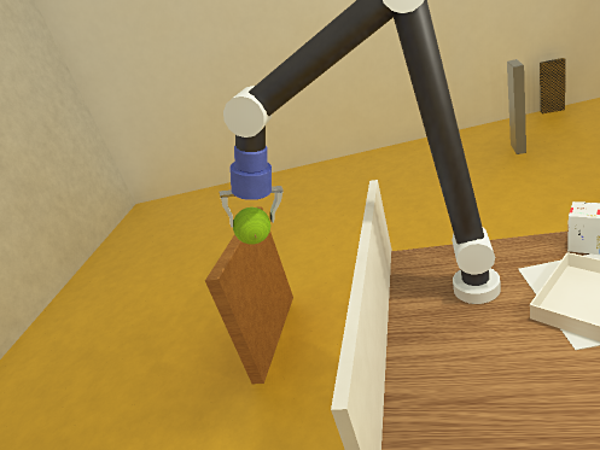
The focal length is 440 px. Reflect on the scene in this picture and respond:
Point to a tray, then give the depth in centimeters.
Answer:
[594,298], 81.7 centimeters

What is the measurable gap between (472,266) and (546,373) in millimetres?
234

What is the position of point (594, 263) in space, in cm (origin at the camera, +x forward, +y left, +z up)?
(86.8, -61.3, -8.0)

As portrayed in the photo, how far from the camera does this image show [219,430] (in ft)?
5.241

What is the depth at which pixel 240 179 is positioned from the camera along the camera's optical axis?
85.9cm

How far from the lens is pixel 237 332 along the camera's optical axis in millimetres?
1607

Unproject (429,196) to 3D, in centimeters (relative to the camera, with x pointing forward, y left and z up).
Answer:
(269.2, -81.1, 18.2)

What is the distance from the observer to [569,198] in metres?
2.245

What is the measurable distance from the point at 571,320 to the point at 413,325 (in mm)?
294

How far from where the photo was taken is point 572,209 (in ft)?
3.064

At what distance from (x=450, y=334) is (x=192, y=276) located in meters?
1.988

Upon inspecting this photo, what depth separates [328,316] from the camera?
1963mm

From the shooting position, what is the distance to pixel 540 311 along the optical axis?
0.799 meters

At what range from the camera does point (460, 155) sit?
2.545 feet
